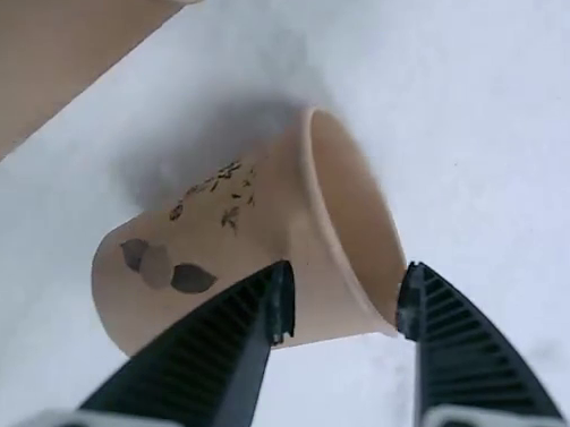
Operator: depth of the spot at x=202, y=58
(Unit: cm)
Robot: Roughly 17.8cm
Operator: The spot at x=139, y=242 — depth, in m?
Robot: Roughly 0.168m
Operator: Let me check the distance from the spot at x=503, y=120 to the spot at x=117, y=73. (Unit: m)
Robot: Roughly 0.142m
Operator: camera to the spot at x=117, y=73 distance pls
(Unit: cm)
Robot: Roughly 18.1cm
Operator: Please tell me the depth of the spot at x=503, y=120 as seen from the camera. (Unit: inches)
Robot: Roughly 7.4in
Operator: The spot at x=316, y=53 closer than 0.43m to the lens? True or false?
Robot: True
